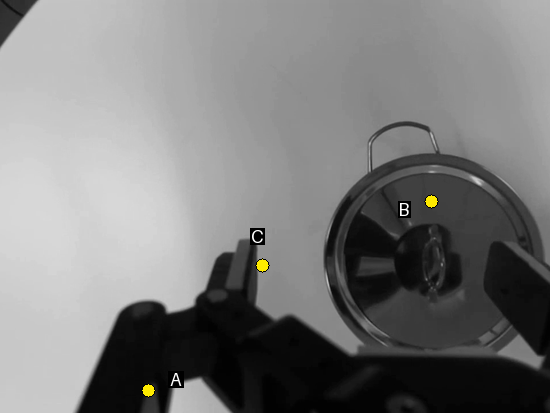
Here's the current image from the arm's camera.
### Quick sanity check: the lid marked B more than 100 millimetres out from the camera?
yes

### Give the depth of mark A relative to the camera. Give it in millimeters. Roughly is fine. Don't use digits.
eighty-three millimetres

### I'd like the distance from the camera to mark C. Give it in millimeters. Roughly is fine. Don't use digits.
two hundred seventy-seven millimetres

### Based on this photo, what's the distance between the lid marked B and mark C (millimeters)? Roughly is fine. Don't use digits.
one hundred sixteen millimetres

